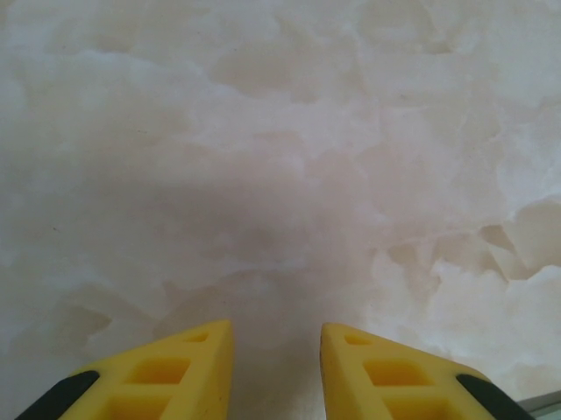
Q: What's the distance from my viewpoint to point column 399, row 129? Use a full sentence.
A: Point column 399, row 129 sits 11.7 centimetres from the camera.
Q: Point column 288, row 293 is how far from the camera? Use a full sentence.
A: As far as I can tell, point column 288, row 293 is 10.4 centimetres from the camera.
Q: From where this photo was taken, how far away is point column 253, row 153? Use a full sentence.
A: Along the camera's viewing axis, point column 253, row 153 is 10.6 centimetres out.
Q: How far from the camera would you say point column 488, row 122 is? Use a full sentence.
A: The depth of point column 488, row 122 is 12.5 centimetres.
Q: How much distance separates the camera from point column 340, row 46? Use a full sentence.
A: Looking through the camera, point column 340, row 46 is about 11.6 centimetres away.
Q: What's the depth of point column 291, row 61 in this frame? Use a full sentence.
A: Point column 291, row 61 sits 11.2 centimetres from the camera.
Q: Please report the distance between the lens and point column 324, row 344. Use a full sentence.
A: Point column 324, row 344 lies at roughly 8.7 centimetres from the camera.
